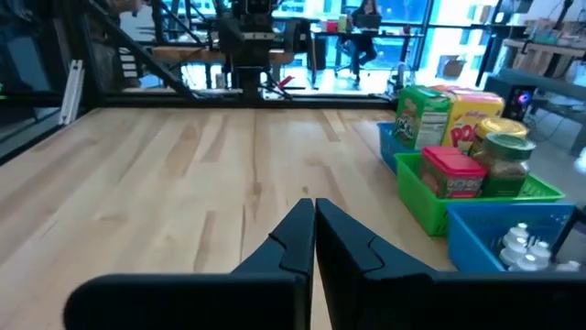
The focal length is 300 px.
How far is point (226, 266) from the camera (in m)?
0.289
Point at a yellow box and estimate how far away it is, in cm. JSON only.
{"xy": [477, 104], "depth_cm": 40.3}
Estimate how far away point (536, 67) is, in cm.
316.5
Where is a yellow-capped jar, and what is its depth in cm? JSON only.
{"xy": [493, 125], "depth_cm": 36.0}
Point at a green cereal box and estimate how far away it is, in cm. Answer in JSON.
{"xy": [424, 104], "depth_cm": 39.8}
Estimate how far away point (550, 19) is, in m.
3.178
